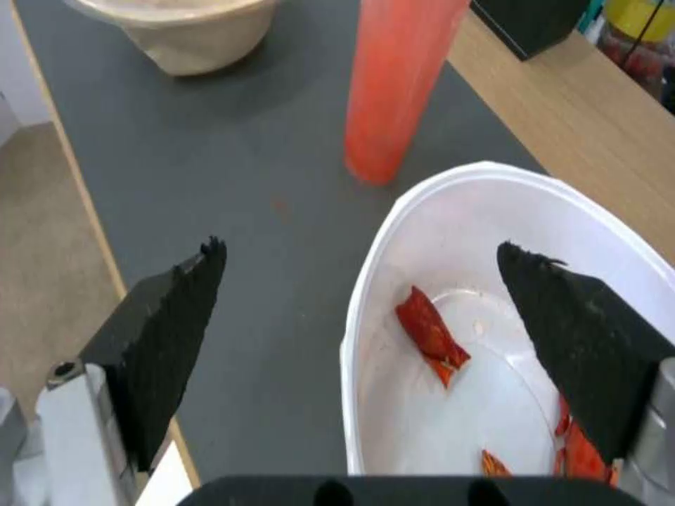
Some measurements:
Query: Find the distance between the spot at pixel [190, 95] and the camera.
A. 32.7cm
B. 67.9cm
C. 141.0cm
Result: A
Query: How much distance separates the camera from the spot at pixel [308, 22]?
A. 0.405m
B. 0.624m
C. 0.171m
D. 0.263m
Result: A
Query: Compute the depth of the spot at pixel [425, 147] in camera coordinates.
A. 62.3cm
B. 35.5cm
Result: B
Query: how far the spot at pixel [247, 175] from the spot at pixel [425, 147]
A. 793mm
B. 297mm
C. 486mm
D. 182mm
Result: D
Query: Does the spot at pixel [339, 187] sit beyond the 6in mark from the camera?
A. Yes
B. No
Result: A
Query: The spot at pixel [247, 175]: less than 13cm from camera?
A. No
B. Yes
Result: A
